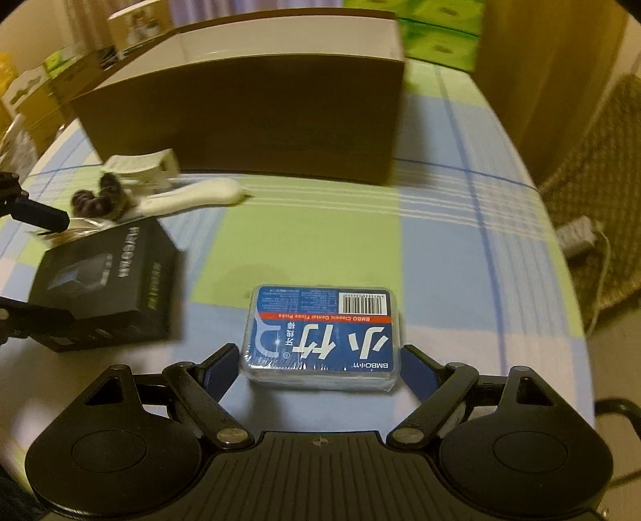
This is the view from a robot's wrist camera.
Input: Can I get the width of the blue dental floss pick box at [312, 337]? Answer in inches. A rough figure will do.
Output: ~2 in
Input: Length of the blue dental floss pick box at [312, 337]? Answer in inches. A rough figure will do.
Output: ~3 in
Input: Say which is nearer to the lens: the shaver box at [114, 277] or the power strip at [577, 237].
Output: the shaver box
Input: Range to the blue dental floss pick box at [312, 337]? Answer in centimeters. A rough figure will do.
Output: ~13 cm
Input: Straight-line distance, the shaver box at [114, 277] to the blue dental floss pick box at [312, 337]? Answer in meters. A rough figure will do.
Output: ~0.13 m
